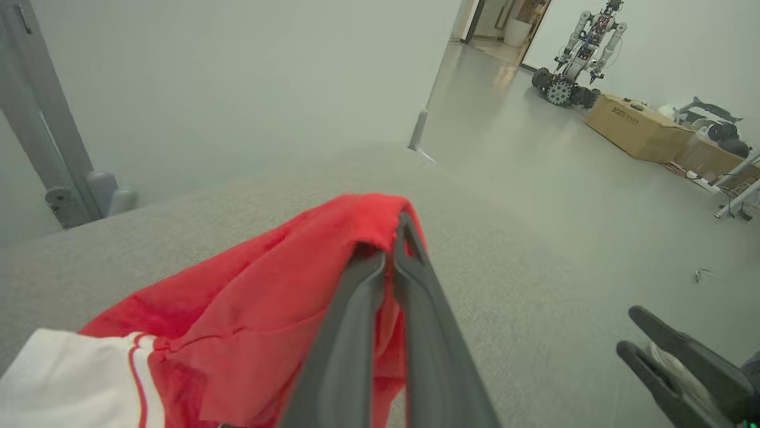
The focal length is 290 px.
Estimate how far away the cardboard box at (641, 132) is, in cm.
187.2
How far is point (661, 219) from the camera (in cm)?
134.5
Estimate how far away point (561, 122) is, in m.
2.143
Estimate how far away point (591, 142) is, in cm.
195.5
